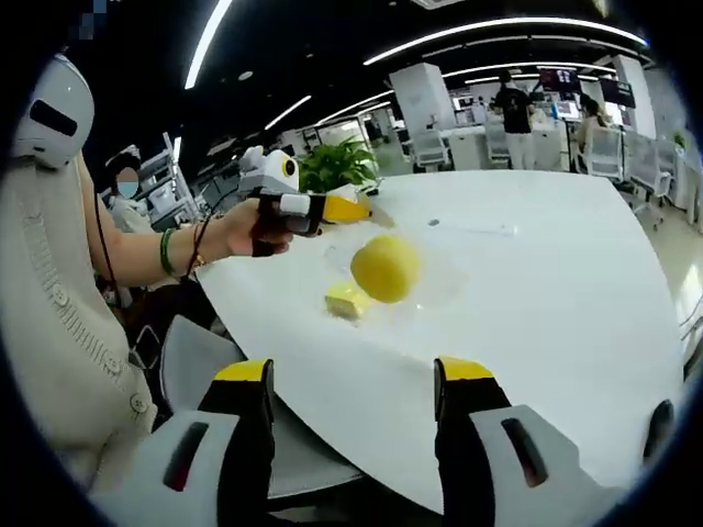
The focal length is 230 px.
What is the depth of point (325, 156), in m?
0.847
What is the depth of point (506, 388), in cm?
21.6
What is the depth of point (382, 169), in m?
5.381
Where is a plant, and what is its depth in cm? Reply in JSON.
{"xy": [331, 167], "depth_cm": 86.1}
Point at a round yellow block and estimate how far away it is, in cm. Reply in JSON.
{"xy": [387, 264], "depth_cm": 23.9}
